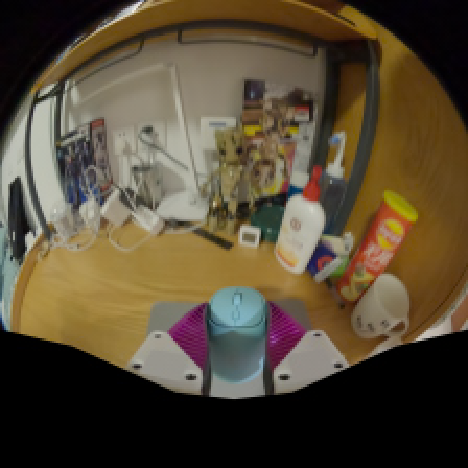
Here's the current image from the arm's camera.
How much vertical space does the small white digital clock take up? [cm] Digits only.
4.1

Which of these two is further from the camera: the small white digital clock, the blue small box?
small white digital clock

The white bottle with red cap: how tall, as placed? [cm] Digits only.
17.8

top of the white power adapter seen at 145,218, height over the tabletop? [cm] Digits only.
4.4

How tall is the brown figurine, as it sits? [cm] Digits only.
21.7

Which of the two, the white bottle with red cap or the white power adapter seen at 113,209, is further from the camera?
white power adapter

